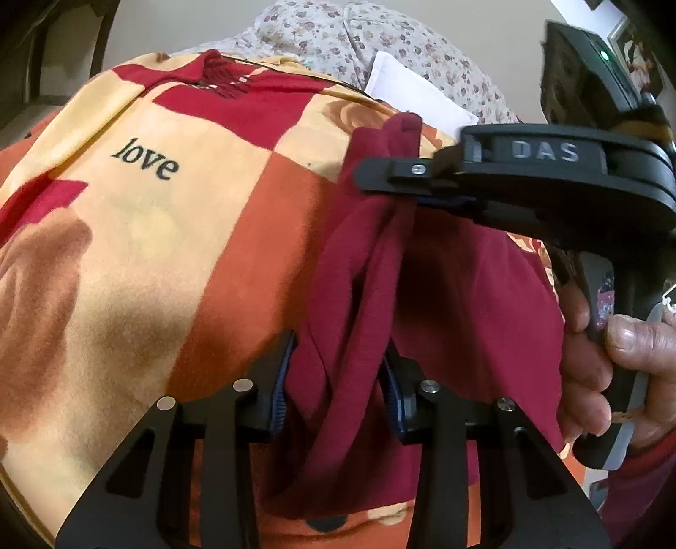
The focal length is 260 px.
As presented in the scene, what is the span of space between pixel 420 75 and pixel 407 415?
3.107 ft

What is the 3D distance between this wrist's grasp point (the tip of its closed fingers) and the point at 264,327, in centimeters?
3.7

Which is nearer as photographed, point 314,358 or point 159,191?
point 314,358

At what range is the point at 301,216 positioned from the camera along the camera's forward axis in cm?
17.1

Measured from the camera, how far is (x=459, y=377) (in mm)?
143

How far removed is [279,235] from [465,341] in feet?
0.453

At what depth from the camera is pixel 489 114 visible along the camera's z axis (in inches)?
28.67

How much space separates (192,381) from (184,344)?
0.017 meters

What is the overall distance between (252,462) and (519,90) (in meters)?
1.512

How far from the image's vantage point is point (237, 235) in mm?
143

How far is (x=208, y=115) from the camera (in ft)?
0.528

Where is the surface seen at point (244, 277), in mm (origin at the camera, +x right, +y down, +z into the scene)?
(-49, 1, 136)

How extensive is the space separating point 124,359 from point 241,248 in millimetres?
88

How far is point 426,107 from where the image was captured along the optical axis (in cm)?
64.8

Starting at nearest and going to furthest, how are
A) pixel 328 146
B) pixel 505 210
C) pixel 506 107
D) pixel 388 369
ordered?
pixel 388 369 < pixel 505 210 < pixel 328 146 < pixel 506 107

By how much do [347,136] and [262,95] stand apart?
0.389 ft

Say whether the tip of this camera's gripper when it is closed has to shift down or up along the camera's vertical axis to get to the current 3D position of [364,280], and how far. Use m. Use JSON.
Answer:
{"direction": "up", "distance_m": 0.033}

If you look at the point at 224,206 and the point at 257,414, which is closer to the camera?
the point at 257,414

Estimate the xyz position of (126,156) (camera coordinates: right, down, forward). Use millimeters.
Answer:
(-138, -79, 117)

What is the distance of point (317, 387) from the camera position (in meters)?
0.089

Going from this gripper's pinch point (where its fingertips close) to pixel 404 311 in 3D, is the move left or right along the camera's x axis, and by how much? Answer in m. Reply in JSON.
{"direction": "right", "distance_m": 0.042}

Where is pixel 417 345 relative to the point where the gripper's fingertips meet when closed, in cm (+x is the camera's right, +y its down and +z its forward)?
(4.9, 0.6, 1.5)

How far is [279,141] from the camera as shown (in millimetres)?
182

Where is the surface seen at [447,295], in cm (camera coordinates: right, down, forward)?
(7.3, 1.3, 15.6)

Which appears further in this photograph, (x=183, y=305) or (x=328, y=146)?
(x=328, y=146)

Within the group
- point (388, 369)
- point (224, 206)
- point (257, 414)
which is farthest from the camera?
point (224, 206)

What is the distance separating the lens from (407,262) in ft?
0.517
